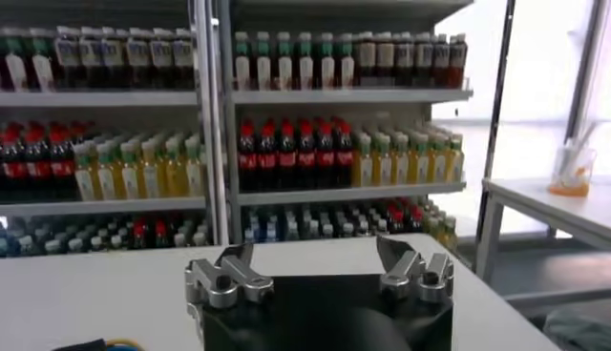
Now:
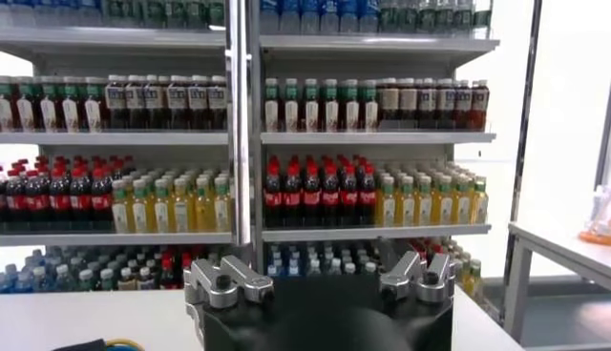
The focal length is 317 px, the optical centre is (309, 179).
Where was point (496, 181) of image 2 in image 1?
[472, 140]
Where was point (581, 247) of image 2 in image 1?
[551, 199]
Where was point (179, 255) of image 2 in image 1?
[153, 223]
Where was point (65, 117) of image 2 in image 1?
[11, 76]
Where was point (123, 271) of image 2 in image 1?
[93, 240]
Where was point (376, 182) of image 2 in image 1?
[353, 142]
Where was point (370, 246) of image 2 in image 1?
[348, 208]
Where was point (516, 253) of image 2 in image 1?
[489, 210]
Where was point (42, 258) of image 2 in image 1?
[4, 230]
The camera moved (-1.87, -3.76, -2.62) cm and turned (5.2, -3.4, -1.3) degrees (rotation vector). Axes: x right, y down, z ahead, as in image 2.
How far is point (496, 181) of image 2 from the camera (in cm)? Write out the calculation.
In image 1: (472, 140)
Lens distortion: small
Corrected for the turn = (472, 140) rotated by (-5.2, 3.4, 1.3) degrees = (496, 172)
Shift in y = 172 − 181 = -9 px, too small to triangulate
Depth ≈ 174.0 cm
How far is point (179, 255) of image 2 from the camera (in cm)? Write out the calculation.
In image 1: (153, 223)
Lens distortion: small
Corrected for the turn = (153, 223) rotated by (-5.2, 3.4, 1.3) degrees = (172, 248)
Shift in x = 172 − 179 = -7 px, too small to triangulate
Depth ≈ 125.5 cm
